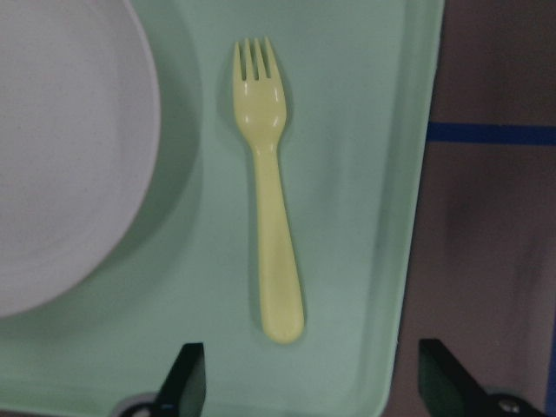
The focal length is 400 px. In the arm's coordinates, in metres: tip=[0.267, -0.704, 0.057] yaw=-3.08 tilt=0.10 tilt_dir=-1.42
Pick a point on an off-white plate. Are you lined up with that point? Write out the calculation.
Off-white plate: at (80, 108)
Where the gripper would land: (304, 319)
Gap right in the picture ≈ -0.114 m
Gap up in the picture ≈ 0.113 m
Picture right, in the arm's axes = (cos(yaw), sin(yaw)) = (cos(-3.08), sin(-3.08)) = (-0.998, -0.062)
Picture up, in the arm's axes = (-sin(yaw), cos(yaw)) = (0.062, -0.998)
Move = gap right · picture right + gap up · picture up = -0.114 · (-0.998, -0.062) + 0.113 · (0.062, -0.998) = (0.121, -0.106) m
Goal = tip + move = (0.267, -0.704) + (0.121, -0.106) = (0.388, -0.810) m
Distance to move = √(0.121² + (-0.106)²) = 0.161 m
Lined up (within 0.02 m)? 0.161 ≥ 0.02, so no
